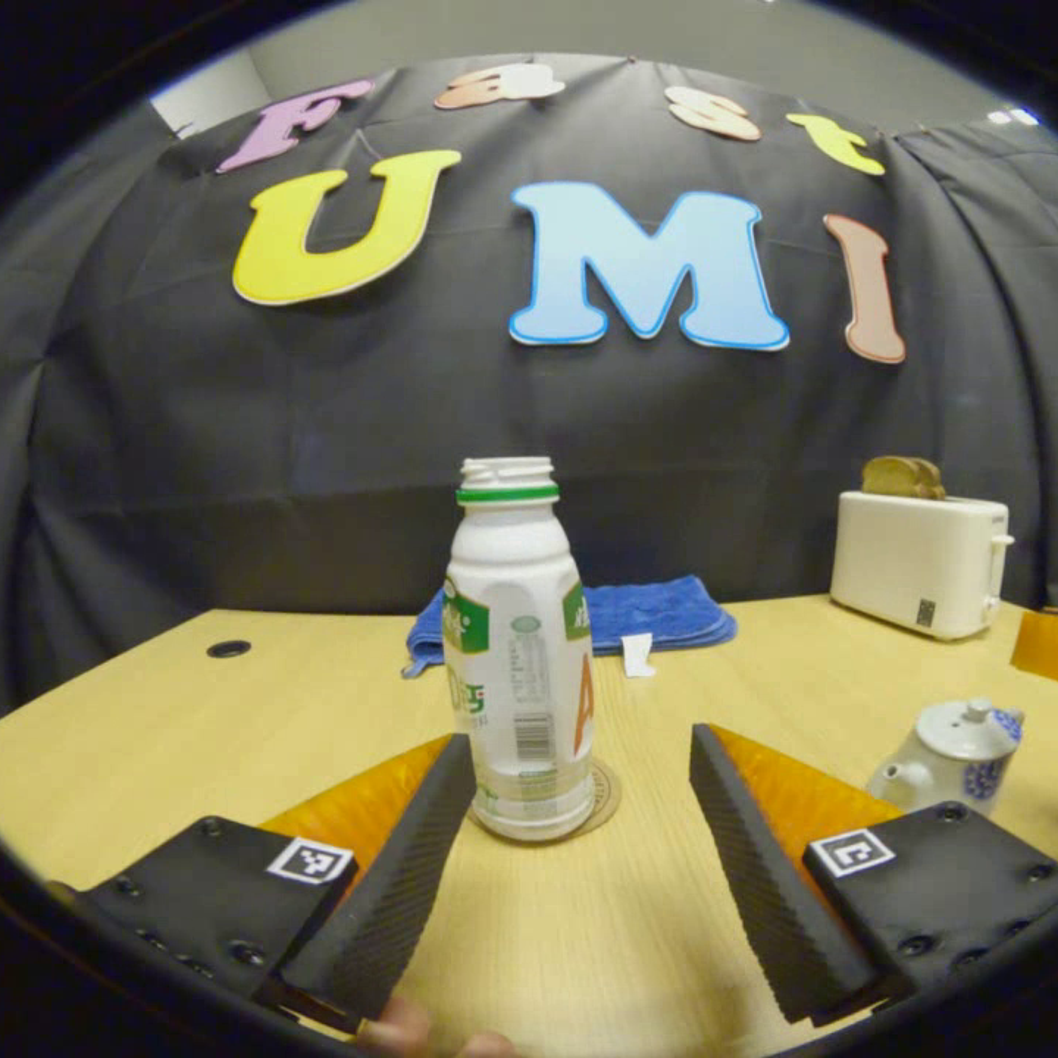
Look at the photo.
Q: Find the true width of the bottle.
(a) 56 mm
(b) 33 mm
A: a
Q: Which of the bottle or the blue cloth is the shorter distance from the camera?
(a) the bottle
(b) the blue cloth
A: a
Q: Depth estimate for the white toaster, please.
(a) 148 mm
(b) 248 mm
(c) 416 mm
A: c
